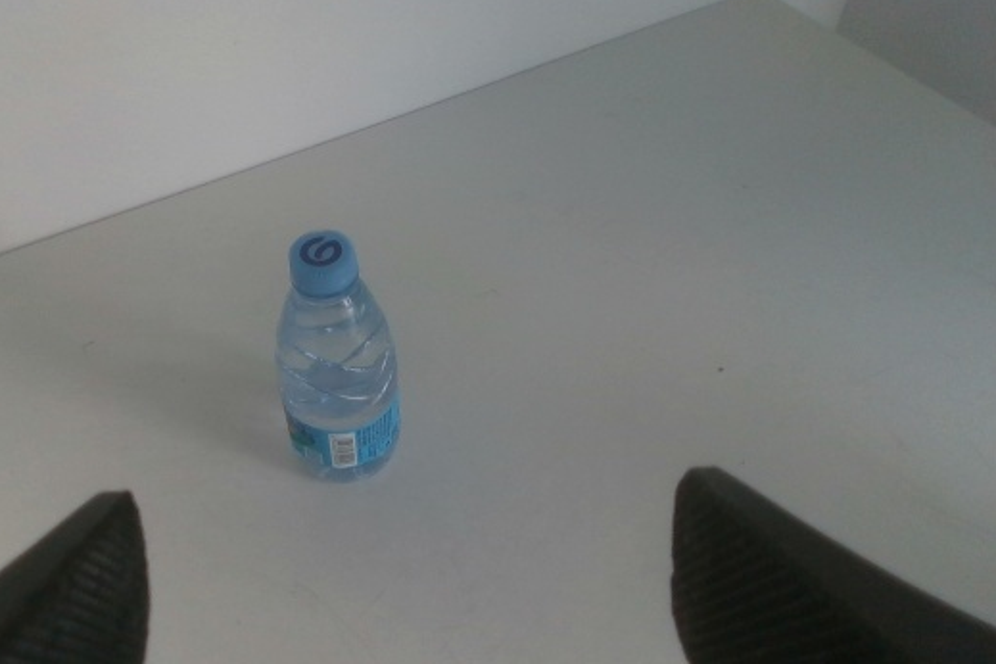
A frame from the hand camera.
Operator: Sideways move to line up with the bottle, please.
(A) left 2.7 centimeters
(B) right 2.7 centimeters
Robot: A
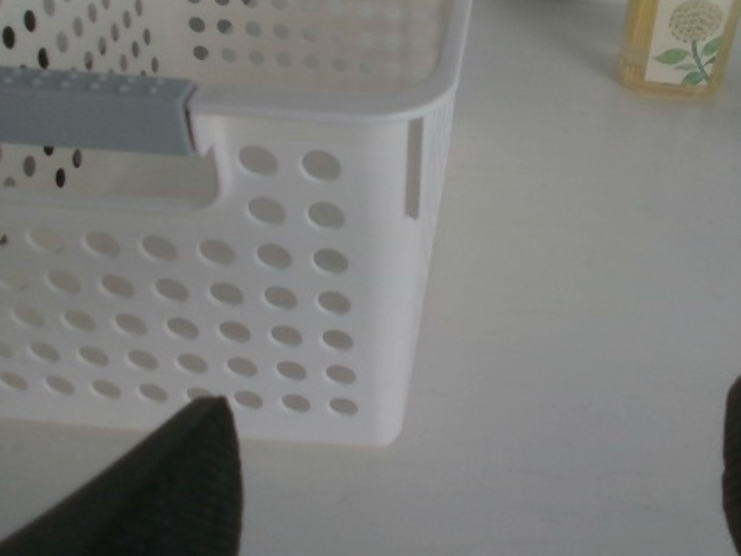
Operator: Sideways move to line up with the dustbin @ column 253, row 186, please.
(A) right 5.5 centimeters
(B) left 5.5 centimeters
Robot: B
